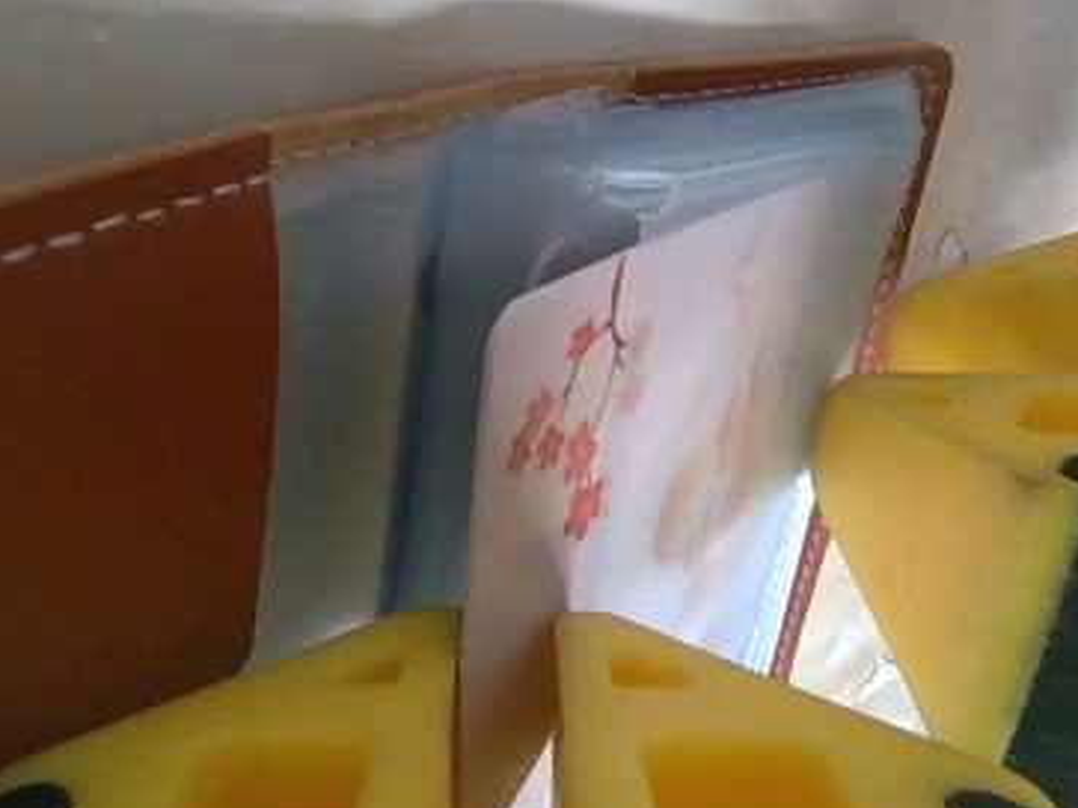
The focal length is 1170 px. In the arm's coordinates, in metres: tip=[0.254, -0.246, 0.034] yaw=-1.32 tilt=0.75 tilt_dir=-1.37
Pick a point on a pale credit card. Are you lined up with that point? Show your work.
Pale credit card: at (613, 408)
Going straight down, the gripper lands at: (440, 612)
Offset right in the image ≈ 0.014 m
Offset up in the image ≈ 0.017 m
Image right, in the arm's axes = (cos(yaw), sin(yaw)) = (cos(-1.32), sin(-1.32)) = (0.248, -0.969)
Image up, in the arm's axes = (-sin(yaw), cos(yaw)) = (0.969, 0.248)
Move = offset right × image right + offset up × image up = 0.014 × (0.248, -0.969) + 0.017 × (0.969, 0.248) = (0.020, -0.009) m
New position = tip + move = (0.254, -0.246) + (0.020, -0.009) = (0.274, -0.255) m
Length of the move = √(0.020² + (-0.009)²) = 0.022 m
Lined up (within 0.02 m)? 0.022 ≥ 0.02, so no
